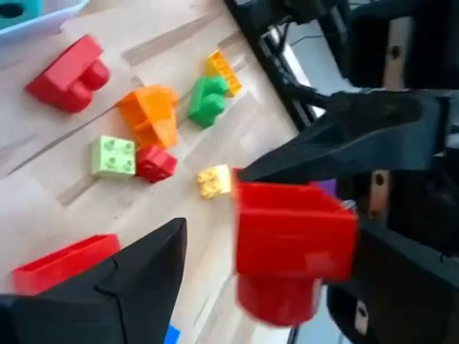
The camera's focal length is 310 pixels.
How wide is the pale teal four-stud block near (114,162), so I know how far to open the claw? I need it in mm. Leave out the unit.
Answer: 35
What's the distance from my viewpoint to the pale teal four-stud block near (114,162)? I need it in mm. Leave out the unit.
Answer: 262
Okay, and how long is the red block near (77,73)? I need it in mm. Leave out the unit.
Answer: 59
